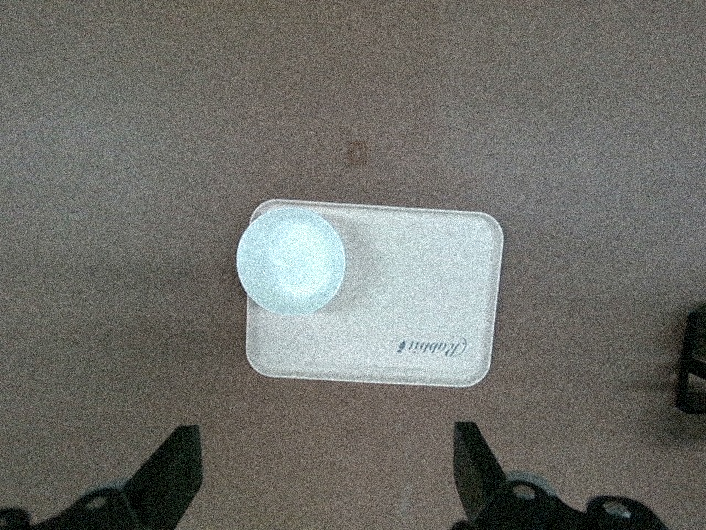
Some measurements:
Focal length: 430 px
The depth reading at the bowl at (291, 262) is fifty-one centimetres.
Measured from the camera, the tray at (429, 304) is fifty-three centimetres away.
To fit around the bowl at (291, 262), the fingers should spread twelve centimetres.
